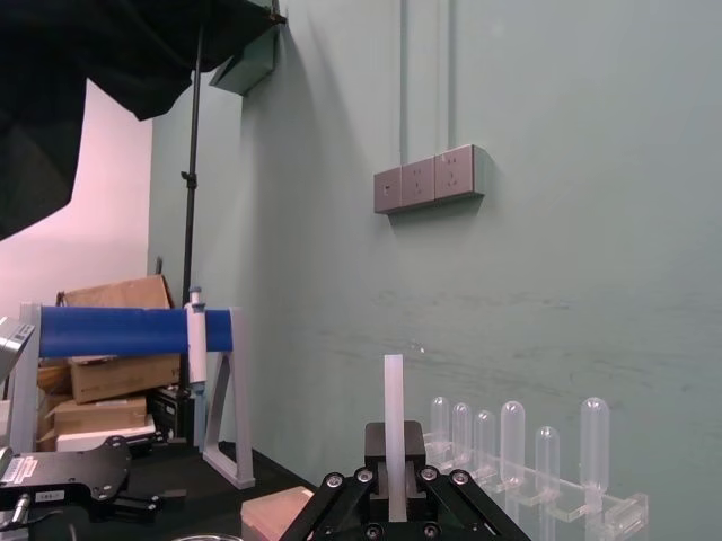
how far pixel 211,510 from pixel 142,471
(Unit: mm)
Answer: about 194 mm
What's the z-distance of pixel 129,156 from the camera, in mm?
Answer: about 2414 mm
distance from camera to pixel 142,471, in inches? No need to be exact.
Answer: about 28 in
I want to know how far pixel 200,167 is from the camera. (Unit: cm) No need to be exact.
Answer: about 193 cm
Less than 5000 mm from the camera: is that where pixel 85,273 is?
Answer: yes
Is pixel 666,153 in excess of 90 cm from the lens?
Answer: no
